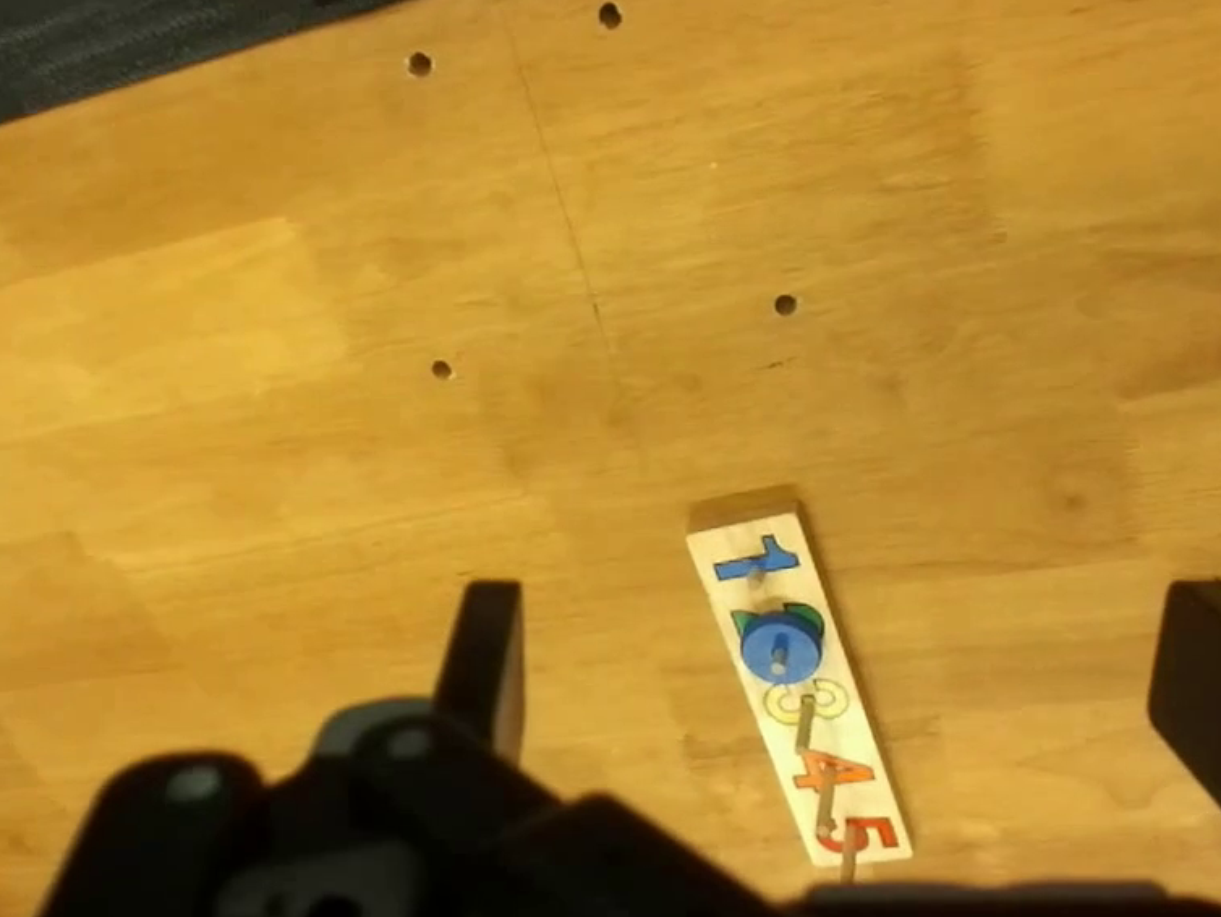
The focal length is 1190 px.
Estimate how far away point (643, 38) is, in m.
0.445
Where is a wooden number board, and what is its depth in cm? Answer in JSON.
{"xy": [752, 556], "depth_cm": 53.9}
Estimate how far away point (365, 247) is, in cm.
51.5
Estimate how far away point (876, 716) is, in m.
0.581
